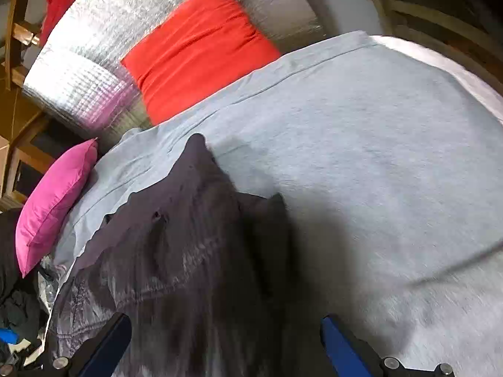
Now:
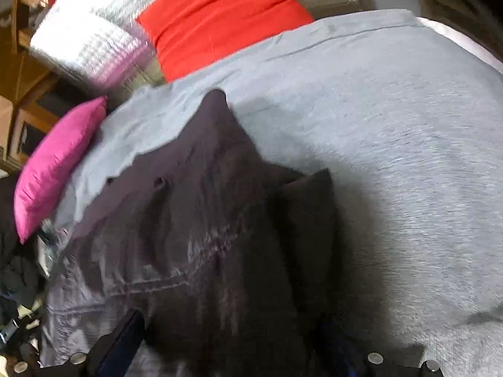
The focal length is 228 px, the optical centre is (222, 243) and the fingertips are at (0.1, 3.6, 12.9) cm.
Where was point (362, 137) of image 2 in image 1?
[312, 163]
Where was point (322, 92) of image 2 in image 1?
[283, 127]
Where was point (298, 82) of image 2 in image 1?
[264, 120]
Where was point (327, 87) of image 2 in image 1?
[287, 122]
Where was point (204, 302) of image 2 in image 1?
[197, 299]
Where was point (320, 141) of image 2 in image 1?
[279, 171]
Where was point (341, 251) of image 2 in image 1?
[298, 251]
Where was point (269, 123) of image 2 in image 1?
[240, 160]
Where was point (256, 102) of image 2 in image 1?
[231, 142]
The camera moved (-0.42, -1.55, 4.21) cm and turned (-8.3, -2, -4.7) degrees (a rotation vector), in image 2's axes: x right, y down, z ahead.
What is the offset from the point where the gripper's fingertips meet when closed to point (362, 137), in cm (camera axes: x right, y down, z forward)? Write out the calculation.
In image 1: (312, 163)
Lens distortion: too large to triangulate
Estimated depth ≈ 11.8 cm
Right of the camera ≈ 9.3 cm
Down from the camera ≈ -7.0 cm
Offset = (right, down, depth) − fingertips = (9.3, -7.0, 11.8) − (0.1, 3.6, 12.9) = (9.2, -10.6, -1.1) cm
Would closing now pinch that exact spot? no
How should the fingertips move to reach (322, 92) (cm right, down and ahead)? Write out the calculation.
In image 1: (283, 127)
Lens distortion: too large to triangulate
Estimated depth ≈ 15.3 cm
Right of the camera ≈ 8.8 cm
Down from the camera ≈ -13.3 cm
Offset = (right, down, depth) − fingertips = (8.8, -13.3, 15.3) − (0.1, 3.6, 12.9) = (8.7, -16.9, 2.4) cm
Would closing now pinch that exact spot? no
